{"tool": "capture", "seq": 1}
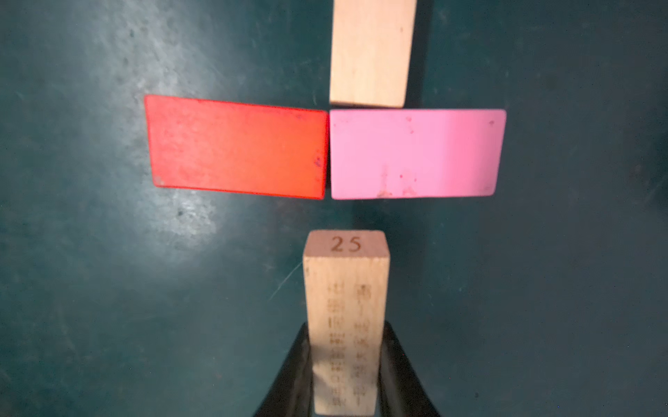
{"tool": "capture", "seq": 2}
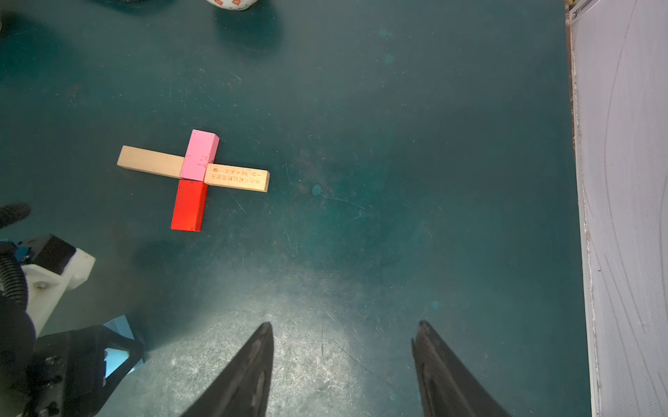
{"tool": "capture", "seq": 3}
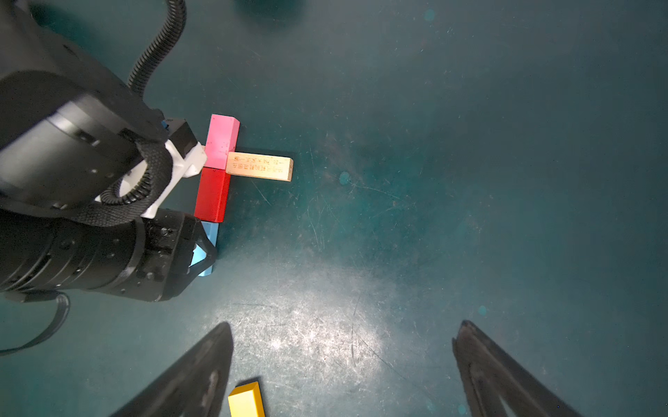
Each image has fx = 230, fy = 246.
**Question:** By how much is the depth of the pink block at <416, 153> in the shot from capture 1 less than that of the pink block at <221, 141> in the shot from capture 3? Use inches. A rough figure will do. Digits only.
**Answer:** 8

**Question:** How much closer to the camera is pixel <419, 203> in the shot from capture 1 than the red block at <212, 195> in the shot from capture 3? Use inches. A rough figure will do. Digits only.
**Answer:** 7

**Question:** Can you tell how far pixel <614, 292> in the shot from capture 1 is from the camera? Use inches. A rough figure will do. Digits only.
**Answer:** 5

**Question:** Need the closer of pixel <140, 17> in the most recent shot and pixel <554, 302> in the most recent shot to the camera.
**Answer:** pixel <554, 302> in the most recent shot

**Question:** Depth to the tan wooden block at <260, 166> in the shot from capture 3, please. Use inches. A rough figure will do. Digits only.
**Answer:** 11

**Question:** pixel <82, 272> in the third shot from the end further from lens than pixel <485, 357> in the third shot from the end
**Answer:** no

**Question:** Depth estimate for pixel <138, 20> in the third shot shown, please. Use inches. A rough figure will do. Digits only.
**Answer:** 13

